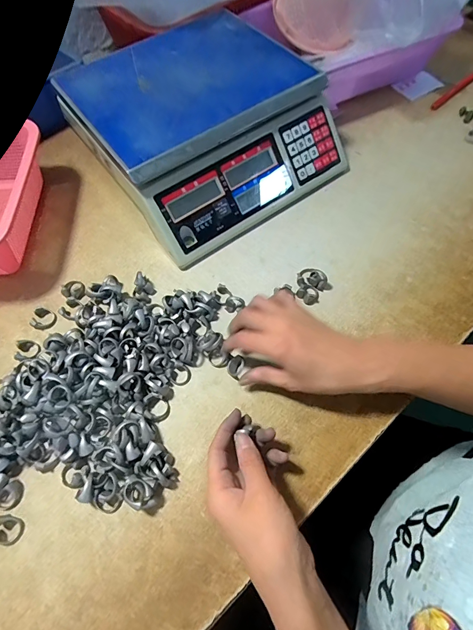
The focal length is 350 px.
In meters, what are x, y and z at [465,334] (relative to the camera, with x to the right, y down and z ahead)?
(0.248, 0.021, 0.387)

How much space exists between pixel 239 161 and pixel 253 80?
0.11 metres

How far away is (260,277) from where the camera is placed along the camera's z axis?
42.9cm

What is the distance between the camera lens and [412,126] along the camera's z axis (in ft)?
1.83

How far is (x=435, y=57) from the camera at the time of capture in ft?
1.88

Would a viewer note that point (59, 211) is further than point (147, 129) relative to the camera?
Yes

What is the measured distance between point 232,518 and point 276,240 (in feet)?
1.04

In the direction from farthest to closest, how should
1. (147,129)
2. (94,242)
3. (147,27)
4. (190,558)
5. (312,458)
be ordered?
(147,27), (94,242), (147,129), (312,458), (190,558)

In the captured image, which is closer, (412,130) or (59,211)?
(59,211)

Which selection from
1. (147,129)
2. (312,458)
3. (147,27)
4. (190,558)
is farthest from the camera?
(147,27)

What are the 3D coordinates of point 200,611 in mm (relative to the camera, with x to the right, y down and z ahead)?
(-29, 236, 280)

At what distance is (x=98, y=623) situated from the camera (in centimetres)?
27.8

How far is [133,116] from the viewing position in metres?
0.41

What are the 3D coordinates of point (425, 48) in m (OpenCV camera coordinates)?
(0.280, -0.395, 0.526)

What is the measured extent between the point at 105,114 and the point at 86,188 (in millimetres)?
127

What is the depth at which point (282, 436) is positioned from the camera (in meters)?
0.34

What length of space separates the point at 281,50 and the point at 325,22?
0.12m

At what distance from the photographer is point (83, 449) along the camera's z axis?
1.057ft

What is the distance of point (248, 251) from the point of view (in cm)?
44.5

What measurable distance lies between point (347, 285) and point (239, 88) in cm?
27.5

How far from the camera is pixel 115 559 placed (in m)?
0.30

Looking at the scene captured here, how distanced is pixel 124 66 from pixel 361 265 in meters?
0.40
